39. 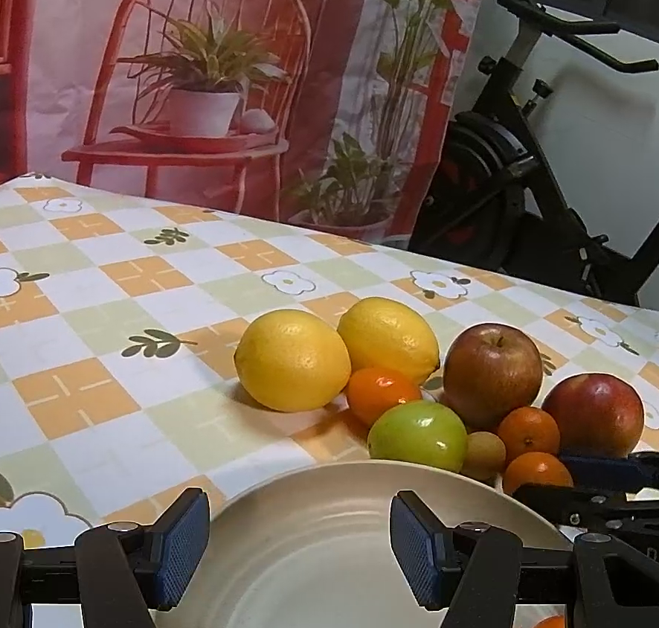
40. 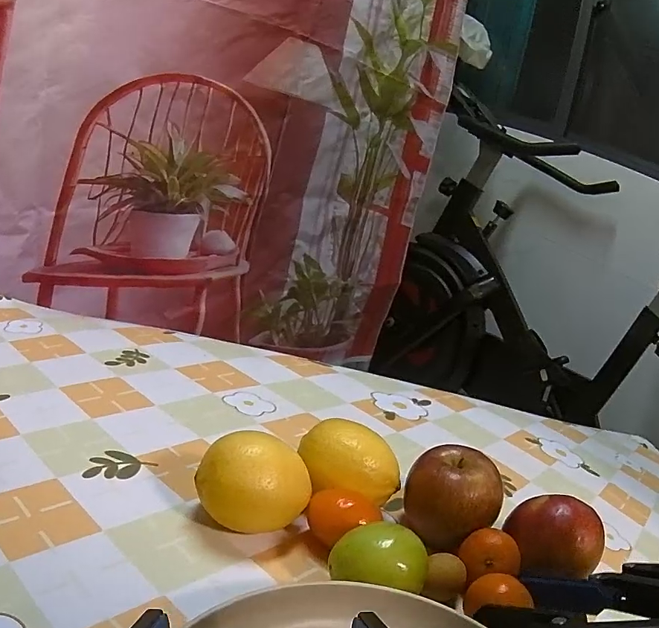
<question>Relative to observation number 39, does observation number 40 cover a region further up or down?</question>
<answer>up</answer>
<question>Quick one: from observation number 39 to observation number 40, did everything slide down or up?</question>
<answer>down</answer>
